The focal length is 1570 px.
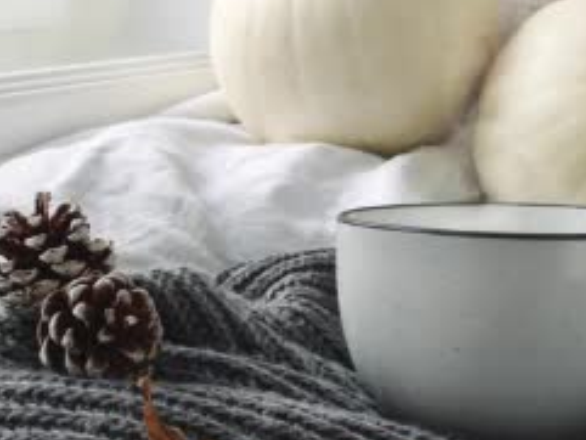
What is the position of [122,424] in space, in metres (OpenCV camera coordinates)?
(-0.06, 0.07, 0.57)

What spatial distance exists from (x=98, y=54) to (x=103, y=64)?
0.19 m

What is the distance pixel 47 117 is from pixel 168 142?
0.11 m

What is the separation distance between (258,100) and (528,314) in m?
0.47

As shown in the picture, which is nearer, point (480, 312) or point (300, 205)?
point (480, 312)

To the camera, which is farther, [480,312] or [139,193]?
[139,193]

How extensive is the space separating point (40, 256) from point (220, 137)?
34 cm

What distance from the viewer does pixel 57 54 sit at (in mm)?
1301

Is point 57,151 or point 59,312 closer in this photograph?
point 59,312

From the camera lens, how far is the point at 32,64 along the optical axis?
127 cm

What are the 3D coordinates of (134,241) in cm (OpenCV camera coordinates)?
(-8, 1, 86)

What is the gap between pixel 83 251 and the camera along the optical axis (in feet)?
2.38

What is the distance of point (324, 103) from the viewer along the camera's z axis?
985 mm

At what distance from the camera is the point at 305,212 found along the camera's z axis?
36.4 inches

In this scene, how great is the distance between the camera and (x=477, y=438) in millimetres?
600

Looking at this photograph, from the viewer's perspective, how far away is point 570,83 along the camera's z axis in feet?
3.01

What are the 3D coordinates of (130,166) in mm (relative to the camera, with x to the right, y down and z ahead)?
(-95, -31, 933)

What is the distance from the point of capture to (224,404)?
0.59m

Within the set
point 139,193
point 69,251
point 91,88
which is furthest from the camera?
point 91,88

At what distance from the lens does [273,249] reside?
907 mm

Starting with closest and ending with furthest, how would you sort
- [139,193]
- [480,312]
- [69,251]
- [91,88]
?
[480,312] → [69,251] → [139,193] → [91,88]

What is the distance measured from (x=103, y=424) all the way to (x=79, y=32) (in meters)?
0.79

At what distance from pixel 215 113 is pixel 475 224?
467 millimetres
